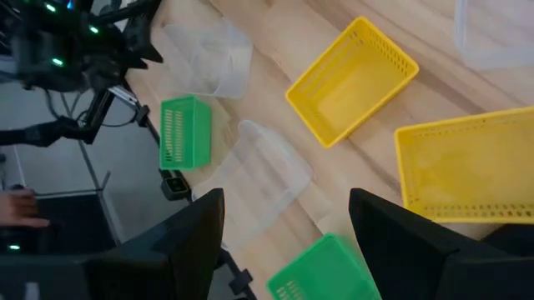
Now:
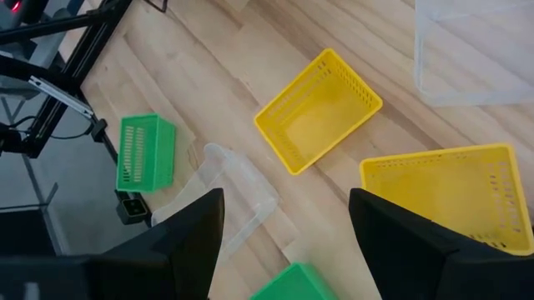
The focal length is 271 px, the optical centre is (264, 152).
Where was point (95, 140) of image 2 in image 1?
[140, 125]
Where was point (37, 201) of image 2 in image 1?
[93, 186]
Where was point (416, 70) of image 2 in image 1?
[458, 31]
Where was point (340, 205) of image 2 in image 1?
[374, 178]
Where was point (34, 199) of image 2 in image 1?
[91, 185]
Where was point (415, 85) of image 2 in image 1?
[457, 47]
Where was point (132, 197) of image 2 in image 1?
[174, 176]
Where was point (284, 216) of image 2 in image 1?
[318, 189]
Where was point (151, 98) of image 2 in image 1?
[188, 82]
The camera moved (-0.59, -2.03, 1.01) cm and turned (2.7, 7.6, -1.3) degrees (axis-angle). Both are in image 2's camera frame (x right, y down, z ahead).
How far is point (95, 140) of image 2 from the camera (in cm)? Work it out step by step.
Same point in image 1: (140, 125)
Lens distortion: small
Without the rotation = (140, 125) rotated by (-2.7, -7.6, 1.3) degrees = (95, 133)
Shift in y = 133 - 140 = -7 px, too small to triangulate
Estimated depth ≈ 69.0 cm
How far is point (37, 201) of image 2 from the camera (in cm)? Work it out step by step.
Same point in image 1: (93, 186)
Lens distortion: small
Without the rotation = (93, 186) rotated by (-2.7, -7.6, 1.3) degrees = (35, 198)
Shift in y = 198 - 201 = -3 px, too small to triangulate
Estimated depth ≈ 234.7 cm
